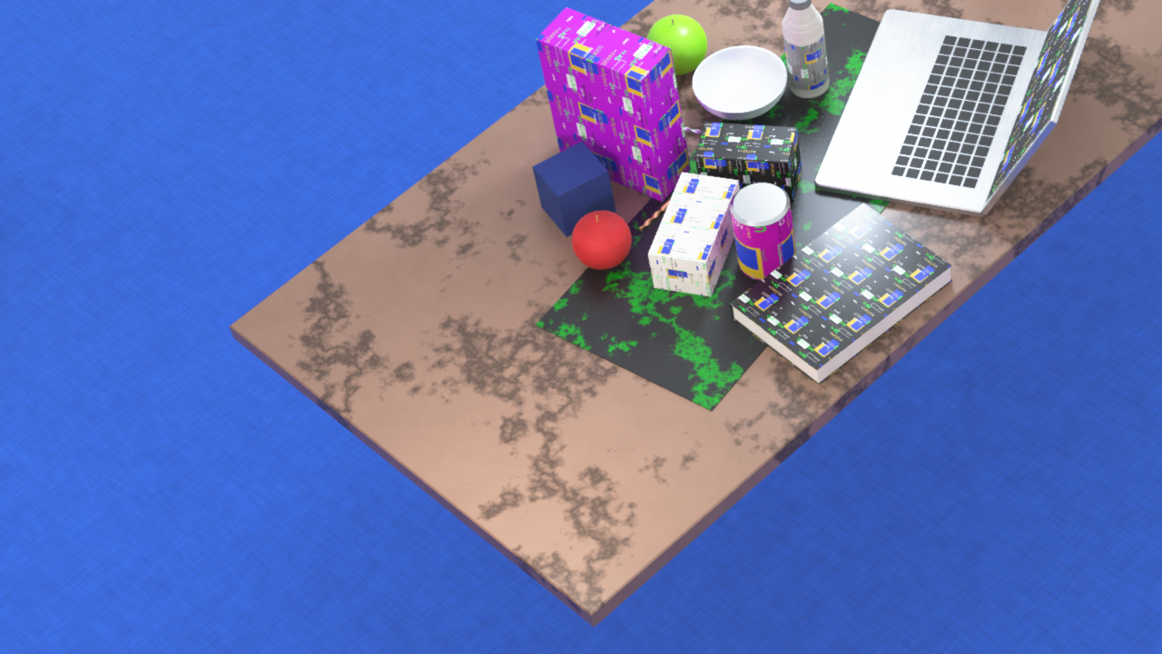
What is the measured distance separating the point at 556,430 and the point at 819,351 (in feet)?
1.095

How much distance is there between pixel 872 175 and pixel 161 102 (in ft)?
6.430

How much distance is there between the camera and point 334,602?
13.969ft

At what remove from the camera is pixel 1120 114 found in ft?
11.578

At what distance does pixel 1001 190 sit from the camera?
11.130ft

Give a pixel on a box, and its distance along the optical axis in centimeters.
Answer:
[751,154], 347.0 centimeters

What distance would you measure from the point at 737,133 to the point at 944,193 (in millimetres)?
275

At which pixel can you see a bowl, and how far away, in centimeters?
(740, 82), 366.1 centimeters

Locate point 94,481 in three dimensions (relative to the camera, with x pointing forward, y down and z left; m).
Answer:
(4.490, 0.256, 0.803)

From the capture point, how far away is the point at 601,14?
5050mm

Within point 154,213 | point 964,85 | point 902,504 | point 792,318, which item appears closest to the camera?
point 792,318

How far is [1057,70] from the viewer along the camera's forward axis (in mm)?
3397

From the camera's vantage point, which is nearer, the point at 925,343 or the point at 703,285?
the point at 703,285

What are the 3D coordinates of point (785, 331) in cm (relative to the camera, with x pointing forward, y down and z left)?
(333.2, 0.6, -25.1)

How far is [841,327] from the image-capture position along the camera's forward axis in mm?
3323

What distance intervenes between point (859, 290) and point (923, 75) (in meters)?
0.397

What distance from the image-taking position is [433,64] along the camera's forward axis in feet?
16.495

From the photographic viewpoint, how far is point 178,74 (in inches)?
201.26

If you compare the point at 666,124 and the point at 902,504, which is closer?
the point at 666,124
